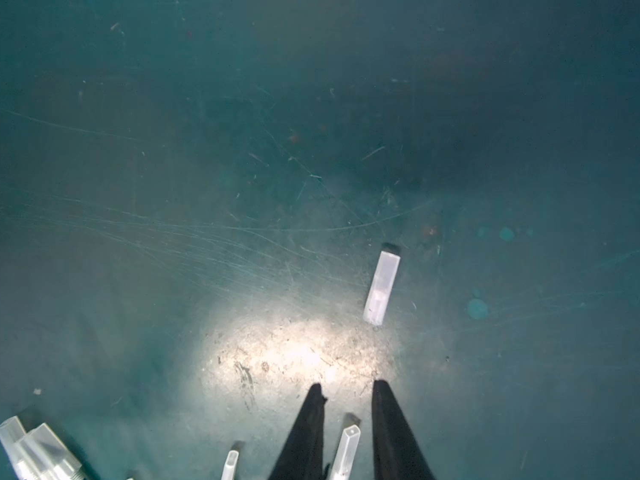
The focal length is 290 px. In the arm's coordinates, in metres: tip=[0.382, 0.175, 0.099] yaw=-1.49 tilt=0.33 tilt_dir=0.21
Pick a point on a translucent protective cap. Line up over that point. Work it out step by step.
Translucent protective cap: at (348, 443)
Going straight down, the gripper lands at: (350, 308)
Error right in the image ≈ 0.000 m
Error up in the image ≈ -0.088 m
Image right, in the arm's axes = (cos(yaw), sin(yaw)) = (cos(-1.49), sin(-1.49)) = (0.081, -0.997)
Image up, in the arm's axes = (-sin(yaw), cos(yaw)) = (0.997, 0.081)
Move = error right × image right + error up × image up = 0.000 × (0.081, -0.997) + (-0.088) × (0.997, 0.081) = (-0.088, -0.007) m
New position = tip + move = (0.382, 0.175) + (-0.088, -0.007) = (0.294, 0.168) m
Length of the move = √((-0.088)² + (-0.007)²) = 0.088 m
Lined up before the move (within 0.02 m)? 0.088 ≥ 0.02, so no
